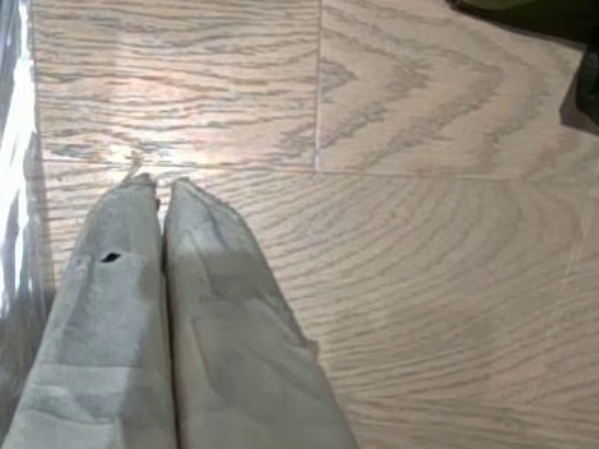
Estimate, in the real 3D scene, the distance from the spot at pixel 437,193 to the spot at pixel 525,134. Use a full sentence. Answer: Measured point to point, the spot at pixel 437,193 and the spot at pixel 525,134 are 62 millimeters apart.
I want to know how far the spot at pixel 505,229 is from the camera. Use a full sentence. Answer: From where the picture was taken, the spot at pixel 505,229 is about 625 millimeters away.
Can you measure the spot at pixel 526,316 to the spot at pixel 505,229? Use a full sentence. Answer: The estimated distance from the spot at pixel 505,229 to the spot at pixel 526,316 is 53 millimeters.
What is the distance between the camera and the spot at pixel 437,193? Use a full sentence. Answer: The distance from the camera to the spot at pixel 437,193 is 617 millimeters.
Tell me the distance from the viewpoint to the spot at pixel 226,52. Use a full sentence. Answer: The depth at the spot at pixel 226,52 is 594 millimeters.
